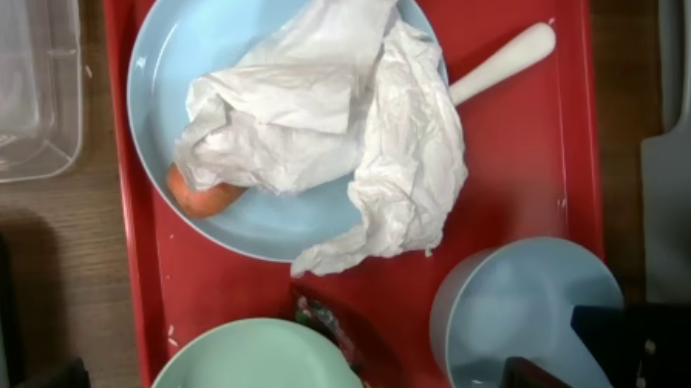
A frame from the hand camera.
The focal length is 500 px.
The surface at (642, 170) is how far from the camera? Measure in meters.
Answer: Roughly 0.374 metres.
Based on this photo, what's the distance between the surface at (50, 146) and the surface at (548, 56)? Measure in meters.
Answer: 0.317 metres
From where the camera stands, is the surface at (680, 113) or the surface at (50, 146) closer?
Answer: The surface at (50, 146) is closest.
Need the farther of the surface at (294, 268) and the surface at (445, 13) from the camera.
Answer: The surface at (445, 13) is the farther one.
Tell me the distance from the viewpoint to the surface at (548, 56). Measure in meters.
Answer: About 0.351 metres.
